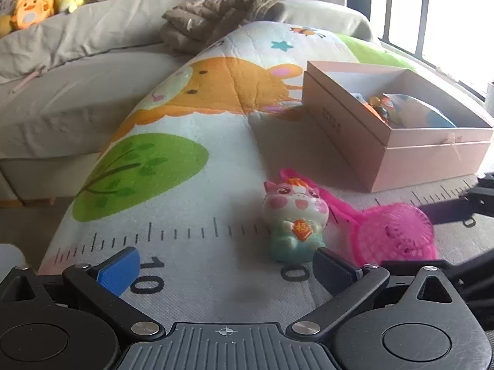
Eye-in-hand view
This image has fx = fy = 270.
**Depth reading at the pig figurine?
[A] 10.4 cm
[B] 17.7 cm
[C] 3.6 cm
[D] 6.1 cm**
[B]

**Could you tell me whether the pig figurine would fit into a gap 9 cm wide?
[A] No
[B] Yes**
[B]

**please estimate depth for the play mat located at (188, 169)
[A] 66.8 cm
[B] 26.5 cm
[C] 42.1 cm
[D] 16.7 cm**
[B]

